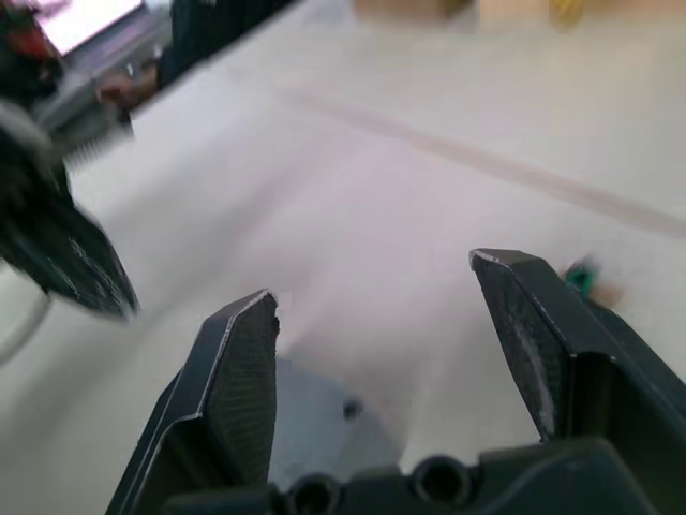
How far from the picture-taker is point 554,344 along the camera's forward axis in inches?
2.55

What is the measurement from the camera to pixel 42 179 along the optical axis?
6.63 inches

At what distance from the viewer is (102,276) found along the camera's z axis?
0.569 ft

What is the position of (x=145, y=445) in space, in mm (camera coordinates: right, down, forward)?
(-29, 28, 61)

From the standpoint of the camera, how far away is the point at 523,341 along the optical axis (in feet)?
0.249

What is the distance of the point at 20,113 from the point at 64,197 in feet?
0.119

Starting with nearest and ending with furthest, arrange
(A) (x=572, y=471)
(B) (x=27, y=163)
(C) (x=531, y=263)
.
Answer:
1. (A) (x=572, y=471)
2. (C) (x=531, y=263)
3. (B) (x=27, y=163)

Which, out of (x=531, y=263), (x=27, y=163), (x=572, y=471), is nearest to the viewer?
(x=572, y=471)

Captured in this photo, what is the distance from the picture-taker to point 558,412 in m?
0.066

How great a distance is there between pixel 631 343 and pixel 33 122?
0.212m

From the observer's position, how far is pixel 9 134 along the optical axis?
0.511ft

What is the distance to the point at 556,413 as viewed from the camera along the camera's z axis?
6.6cm

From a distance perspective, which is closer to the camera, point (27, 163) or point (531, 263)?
point (531, 263)

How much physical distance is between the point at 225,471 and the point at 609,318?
0.216 ft

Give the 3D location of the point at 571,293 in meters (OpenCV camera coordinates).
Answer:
(0.039, 0.006, 0.071)

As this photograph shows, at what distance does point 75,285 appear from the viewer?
0.168 metres

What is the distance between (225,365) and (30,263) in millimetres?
144

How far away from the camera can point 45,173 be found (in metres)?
0.168

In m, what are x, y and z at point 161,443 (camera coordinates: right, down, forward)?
(-0.027, 0.027, 0.060)
